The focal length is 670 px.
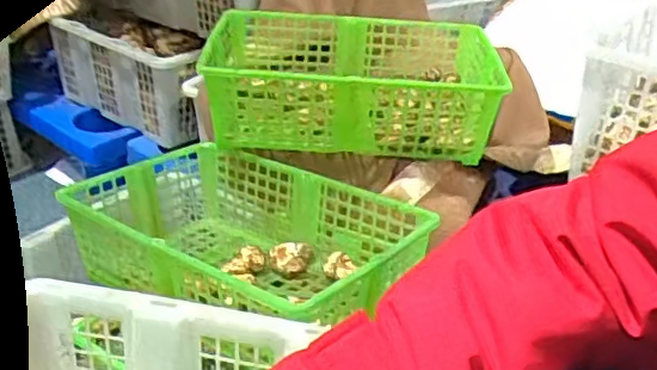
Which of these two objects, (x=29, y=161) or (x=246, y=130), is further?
(x=29, y=161)

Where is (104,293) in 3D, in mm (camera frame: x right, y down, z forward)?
(-167, 81, 504)

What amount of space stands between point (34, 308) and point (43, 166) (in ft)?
2.747

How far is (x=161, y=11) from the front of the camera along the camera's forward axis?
119.2 centimetres

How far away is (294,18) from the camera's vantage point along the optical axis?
34.24 inches

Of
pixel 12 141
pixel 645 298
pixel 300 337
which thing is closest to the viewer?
pixel 645 298

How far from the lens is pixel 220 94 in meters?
0.729

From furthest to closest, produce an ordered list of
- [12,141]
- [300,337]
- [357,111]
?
[12,141], [357,111], [300,337]

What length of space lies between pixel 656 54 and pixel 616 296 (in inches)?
25.93

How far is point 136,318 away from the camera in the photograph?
0.493 metres

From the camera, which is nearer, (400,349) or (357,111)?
(400,349)

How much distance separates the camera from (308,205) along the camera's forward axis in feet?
2.440

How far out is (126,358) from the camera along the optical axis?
52.1 centimetres

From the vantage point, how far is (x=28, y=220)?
1.100m

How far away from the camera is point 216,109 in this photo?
74.2cm

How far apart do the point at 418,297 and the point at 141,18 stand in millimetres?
999

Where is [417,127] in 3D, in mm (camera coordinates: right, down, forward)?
(99, -64, 747)

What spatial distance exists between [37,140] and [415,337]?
108.9cm

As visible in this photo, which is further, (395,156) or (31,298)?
(395,156)

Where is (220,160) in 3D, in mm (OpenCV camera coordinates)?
(-128, -29, 800)

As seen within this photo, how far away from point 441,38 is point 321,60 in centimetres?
16.1

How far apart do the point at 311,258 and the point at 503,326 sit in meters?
0.420

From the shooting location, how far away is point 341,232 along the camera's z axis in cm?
72.3
